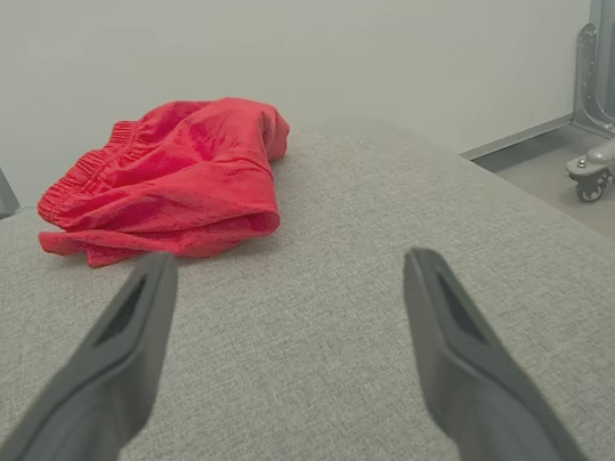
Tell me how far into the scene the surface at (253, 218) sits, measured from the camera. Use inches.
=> 12.7 inches
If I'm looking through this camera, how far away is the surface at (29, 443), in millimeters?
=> 67 millimeters
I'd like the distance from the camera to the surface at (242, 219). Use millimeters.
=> 324 millimeters
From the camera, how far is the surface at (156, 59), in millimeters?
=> 725 millimeters
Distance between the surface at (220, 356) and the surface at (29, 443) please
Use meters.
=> 0.209 meters
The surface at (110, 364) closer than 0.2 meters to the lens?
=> yes
